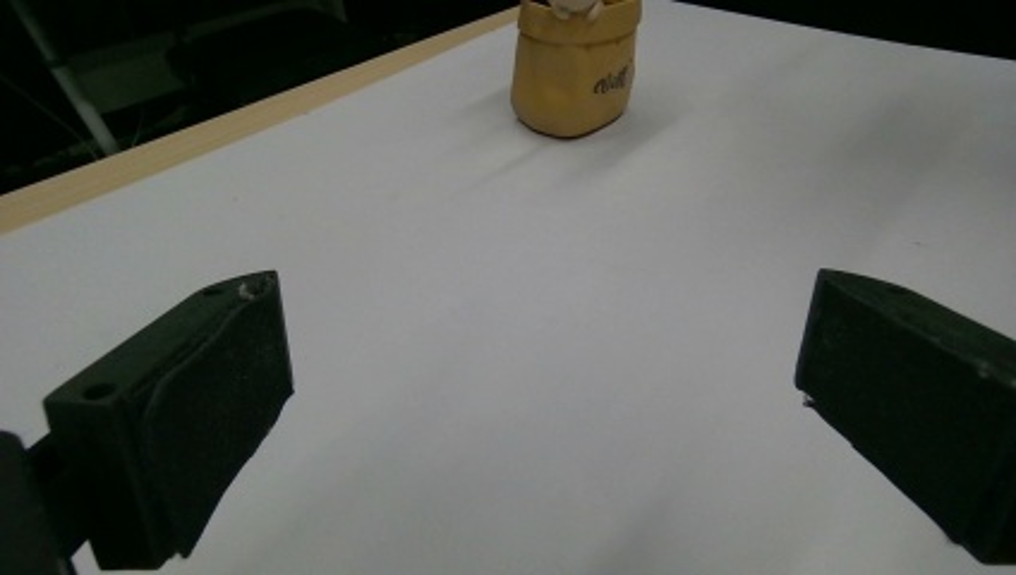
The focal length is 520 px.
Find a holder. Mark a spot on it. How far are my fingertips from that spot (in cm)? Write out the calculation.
Where the fingertips would meet: pixel (555, 317), depth ~ 11.2 cm
Holder: pixel (573, 73), depth ~ 30.9 cm
Forward = object depth - fingertip depth = 30.9 - 11.2 = 19.7 cm
Right of the fingertips ~ 3.0 cm
Down from the fingertips ~ -13.4 cm
Total distance = sqrt(forward**2 + right**2 + down**2) = sqrt(19.7**2 + 3.0**2 + (-13.4)**2) = 24.0 cm
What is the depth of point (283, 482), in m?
0.17
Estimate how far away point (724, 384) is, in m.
0.20
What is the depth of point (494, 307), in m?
0.23
